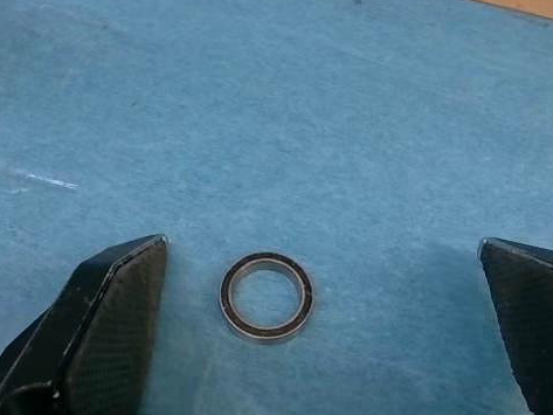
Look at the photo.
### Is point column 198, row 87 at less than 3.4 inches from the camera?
No.

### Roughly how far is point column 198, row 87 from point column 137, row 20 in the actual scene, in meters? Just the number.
0.038

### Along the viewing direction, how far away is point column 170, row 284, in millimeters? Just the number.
98

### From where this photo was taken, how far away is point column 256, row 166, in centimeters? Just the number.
12.6

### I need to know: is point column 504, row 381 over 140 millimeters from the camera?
No.

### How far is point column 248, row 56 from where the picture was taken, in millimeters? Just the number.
150

